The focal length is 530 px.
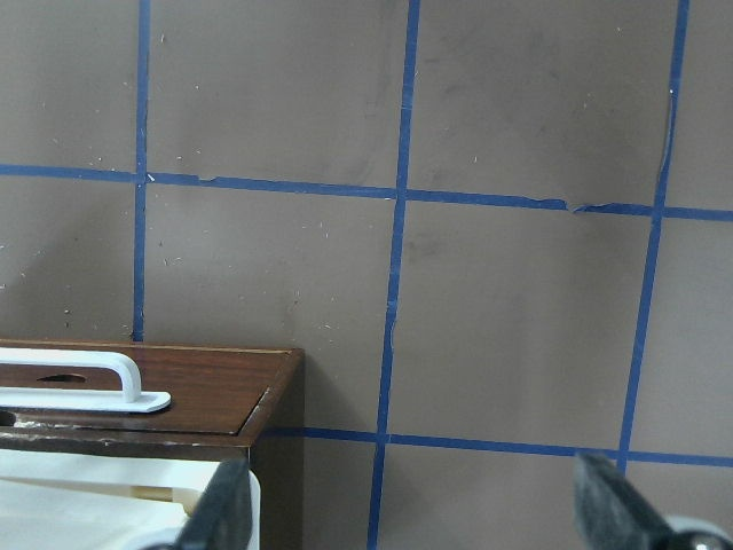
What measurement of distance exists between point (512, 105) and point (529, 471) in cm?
35.1

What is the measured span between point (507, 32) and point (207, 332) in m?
0.392

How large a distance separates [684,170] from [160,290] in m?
0.501

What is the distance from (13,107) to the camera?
0.492 metres

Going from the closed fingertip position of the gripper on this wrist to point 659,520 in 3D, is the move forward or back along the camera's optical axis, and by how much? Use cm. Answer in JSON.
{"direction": "back", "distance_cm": 5.0}

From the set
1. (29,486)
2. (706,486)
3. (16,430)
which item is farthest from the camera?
(706,486)

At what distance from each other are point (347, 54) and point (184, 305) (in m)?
0.279

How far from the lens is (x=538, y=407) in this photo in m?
0.517

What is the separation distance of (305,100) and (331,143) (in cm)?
4.5

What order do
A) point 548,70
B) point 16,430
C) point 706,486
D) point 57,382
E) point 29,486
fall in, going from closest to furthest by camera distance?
1. point 29,486
2. point 16,430
3. point 57,382
4. point 548,70
5. point 706,486

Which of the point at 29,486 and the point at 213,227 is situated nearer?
the point at 29,486

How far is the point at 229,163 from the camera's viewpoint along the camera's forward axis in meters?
0.494

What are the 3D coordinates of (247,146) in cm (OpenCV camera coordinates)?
(-11.1, -12.1, 49.1)

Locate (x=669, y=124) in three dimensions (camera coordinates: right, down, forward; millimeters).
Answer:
(272, -138, 478)

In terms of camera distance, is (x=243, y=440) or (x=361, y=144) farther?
(x=361, y=144)

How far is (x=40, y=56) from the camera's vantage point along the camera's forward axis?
1.592 ft

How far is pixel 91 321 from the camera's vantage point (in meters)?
0.518

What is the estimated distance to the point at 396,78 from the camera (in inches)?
18.87

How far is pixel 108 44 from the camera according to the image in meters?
0.482

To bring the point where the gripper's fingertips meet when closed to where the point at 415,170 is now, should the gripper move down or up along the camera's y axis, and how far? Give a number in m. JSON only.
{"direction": "up", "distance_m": 0.156}

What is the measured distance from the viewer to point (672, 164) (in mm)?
483

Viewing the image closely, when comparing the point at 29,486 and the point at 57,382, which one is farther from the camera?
the point at 57,382

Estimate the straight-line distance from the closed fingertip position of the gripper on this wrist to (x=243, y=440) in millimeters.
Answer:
182

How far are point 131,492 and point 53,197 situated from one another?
33.2 cm

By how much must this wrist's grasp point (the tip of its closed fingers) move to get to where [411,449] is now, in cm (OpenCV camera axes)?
(3.1, 11.3, 36.6)

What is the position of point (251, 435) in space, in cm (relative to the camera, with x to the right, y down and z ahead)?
(-7.1, 9.7, 32.4)

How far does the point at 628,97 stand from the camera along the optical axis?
18.74 inches
